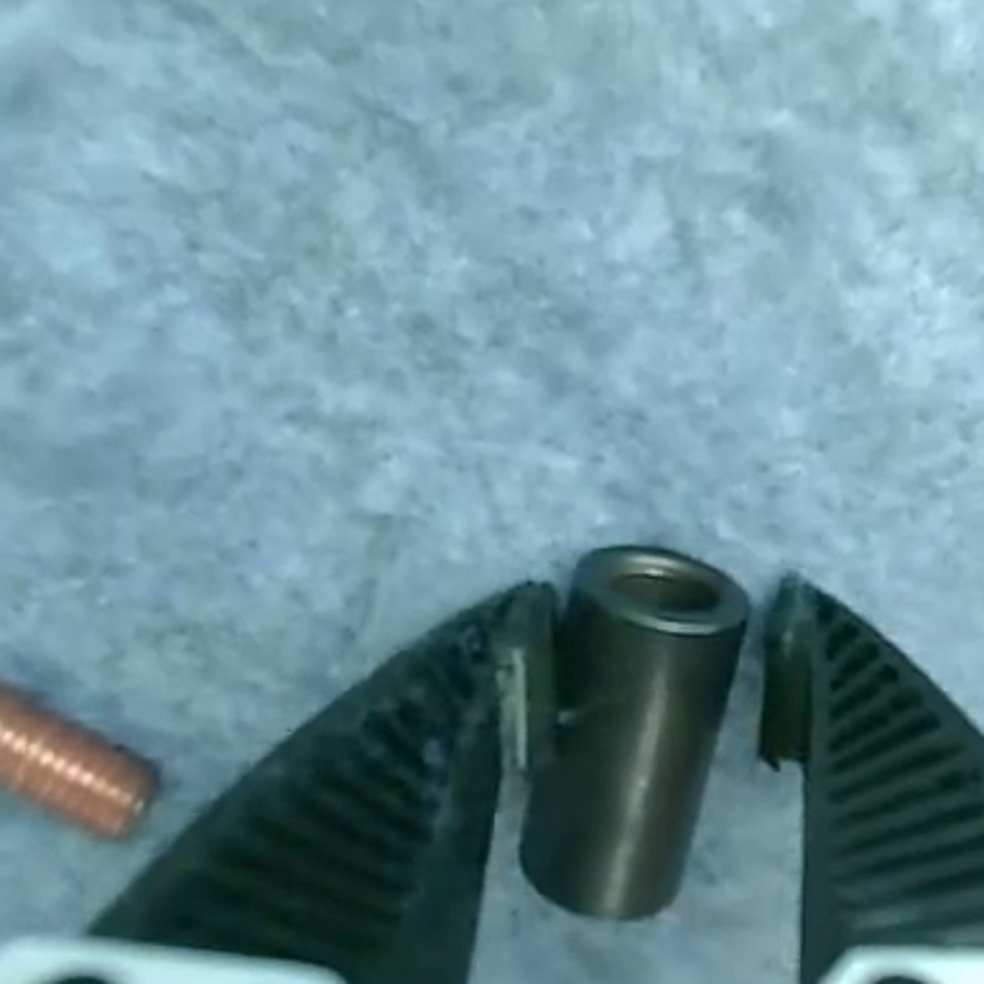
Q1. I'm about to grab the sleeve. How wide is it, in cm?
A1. Approximately 1.6 centimeters

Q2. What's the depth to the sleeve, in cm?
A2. Approximately 11.0 centimeters

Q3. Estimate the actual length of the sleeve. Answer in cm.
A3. Approximately 3.7 centimeters

